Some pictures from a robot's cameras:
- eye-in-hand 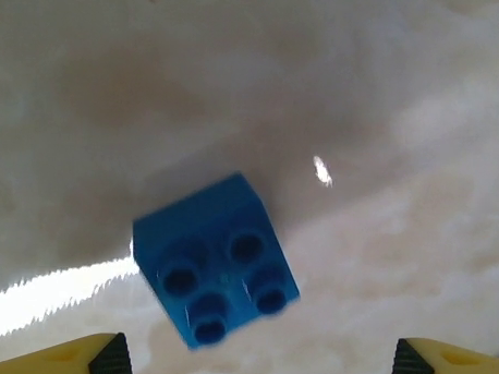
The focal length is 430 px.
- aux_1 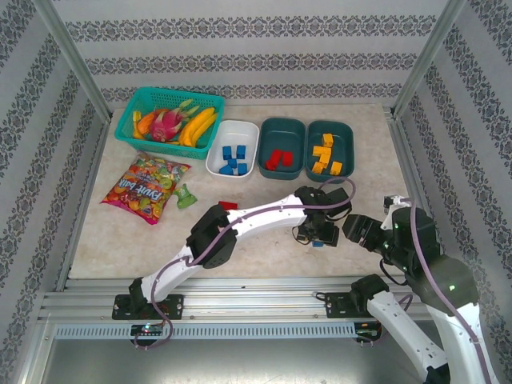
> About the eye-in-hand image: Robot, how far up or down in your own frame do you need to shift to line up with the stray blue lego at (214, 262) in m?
Up by 0.016 m
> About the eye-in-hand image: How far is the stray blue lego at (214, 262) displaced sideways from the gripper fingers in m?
Left by 0.011 m
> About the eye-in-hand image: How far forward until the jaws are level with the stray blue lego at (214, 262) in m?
About 0.012 m
